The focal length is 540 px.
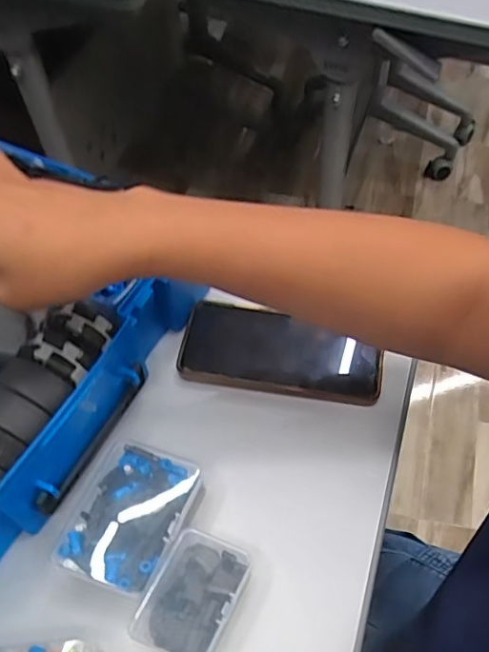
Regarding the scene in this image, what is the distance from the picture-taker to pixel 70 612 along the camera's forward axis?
324 millimetres

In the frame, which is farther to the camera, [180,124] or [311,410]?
[180,124]

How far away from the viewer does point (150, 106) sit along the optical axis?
1478mm

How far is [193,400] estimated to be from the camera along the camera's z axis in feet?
1.410

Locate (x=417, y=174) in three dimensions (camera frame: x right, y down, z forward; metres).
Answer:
(0.479, -0.387, 1.567)

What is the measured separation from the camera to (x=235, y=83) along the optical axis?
1776 mm

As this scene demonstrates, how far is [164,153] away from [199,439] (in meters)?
1.260

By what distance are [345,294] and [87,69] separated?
1.239 meters

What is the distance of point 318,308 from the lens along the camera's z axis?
1.151 ft

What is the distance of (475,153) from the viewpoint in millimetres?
1476

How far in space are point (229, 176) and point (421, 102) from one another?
52.5 centimetres

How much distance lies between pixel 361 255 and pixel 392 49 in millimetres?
595

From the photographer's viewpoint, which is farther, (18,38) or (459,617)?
(18,38)

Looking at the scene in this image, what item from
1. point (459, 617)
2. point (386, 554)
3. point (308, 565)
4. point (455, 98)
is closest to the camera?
point (459, 617)

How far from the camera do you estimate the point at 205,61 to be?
1.767 meters

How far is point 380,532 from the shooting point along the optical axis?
0.358 m

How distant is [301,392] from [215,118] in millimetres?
1226

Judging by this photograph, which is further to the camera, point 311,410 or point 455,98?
point 455,98

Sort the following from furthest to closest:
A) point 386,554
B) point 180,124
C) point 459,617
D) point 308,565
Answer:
point 180,124
point 386,554
point 308,565
point 459,617

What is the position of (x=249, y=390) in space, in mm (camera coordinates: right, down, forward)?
(6, 54, 430)

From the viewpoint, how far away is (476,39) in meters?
0.765

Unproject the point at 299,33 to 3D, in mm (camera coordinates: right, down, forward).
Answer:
(89, -389, 885)

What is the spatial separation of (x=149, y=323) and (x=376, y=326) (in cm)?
18.9
